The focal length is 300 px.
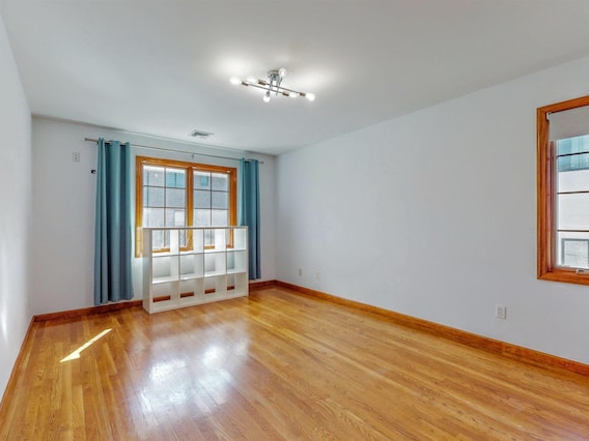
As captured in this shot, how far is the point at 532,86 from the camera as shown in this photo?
265 cm

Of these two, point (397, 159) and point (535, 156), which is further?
point (397, 159)

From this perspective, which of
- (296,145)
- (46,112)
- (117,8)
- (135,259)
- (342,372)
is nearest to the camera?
(117,8)

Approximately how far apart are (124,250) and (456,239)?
4.08 meters

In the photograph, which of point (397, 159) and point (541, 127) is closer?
point (541, 127)

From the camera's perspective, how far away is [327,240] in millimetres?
4659

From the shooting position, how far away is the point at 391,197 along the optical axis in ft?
12.3

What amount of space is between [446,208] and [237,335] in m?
2.57

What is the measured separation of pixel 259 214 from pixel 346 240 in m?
1.83

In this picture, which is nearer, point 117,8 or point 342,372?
point 117,8

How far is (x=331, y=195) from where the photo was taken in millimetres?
4594

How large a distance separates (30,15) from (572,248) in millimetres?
4264

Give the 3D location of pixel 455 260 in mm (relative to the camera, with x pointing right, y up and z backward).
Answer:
(1658, -411, -3136)

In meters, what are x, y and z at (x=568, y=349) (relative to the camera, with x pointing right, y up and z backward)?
(2.18, -1.03, -2.45)

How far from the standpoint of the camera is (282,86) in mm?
2826

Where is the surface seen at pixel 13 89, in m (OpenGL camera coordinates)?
(-2.23, 1.04, -2.33)

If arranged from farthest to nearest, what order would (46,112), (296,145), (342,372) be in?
(296,145)
(46,112)
(342,372)

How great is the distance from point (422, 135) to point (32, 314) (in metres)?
4.96

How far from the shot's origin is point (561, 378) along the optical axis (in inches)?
91.5

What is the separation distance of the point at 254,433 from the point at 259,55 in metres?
2.54

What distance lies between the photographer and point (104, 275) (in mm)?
3803

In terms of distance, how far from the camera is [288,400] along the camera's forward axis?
2.01 m

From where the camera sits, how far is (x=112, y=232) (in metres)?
3.91
